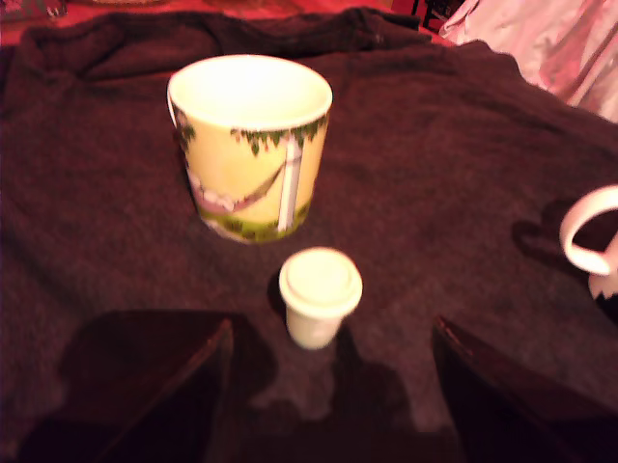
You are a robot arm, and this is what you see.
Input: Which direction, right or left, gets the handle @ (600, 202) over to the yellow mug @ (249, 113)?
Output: Left.
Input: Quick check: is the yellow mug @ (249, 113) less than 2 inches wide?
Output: No.
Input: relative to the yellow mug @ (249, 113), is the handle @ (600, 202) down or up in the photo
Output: Down.
